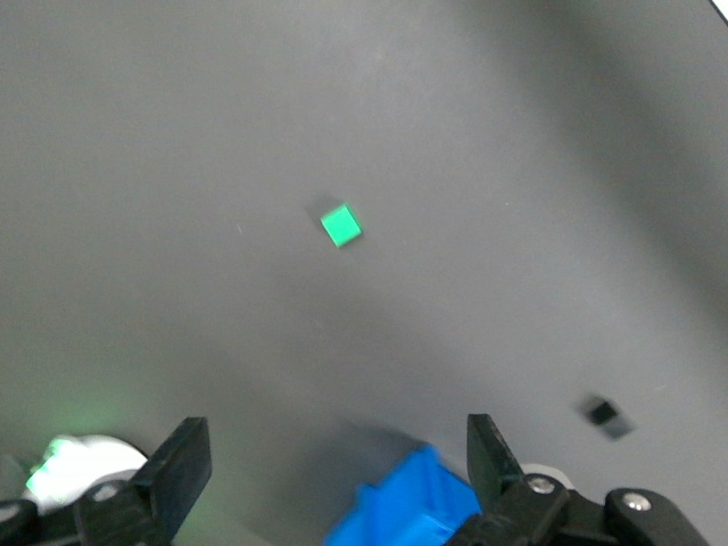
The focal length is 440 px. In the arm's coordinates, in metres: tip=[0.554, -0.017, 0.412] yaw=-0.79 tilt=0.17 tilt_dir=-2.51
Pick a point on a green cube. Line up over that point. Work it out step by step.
Green cube: at (339, 222)
Going straight down, the gripper lands at: (367, 242)
Error right in the image ≈ -0.035 m
Error up in the image ≈ 0.028 m
Image right, in the arm's axes = (cos(yaw), sin(yaw)) = (cos(-0.79), sin(-0.79)) = (0.704, -0.710)
Image up, in the arm's axes = (-sin(yaw), cos(yaw)) = (0.710, 0.704)
Move = error right * image right + error up * image up = -0.035 * (0.704, -0.710) + 0.028 * (0.710, 0.704) = (-0.005, 0.045) m
New position = tip + move = (0.554, -0.017) + (-0.005, 0.045) = (0.549, 0.028) m
Length of the move = sqrt((-0.005)^2 + 0.045^2) = 0.045 m
Already lined up (within 0.02 m)? 0.045 >= 0.02, so no
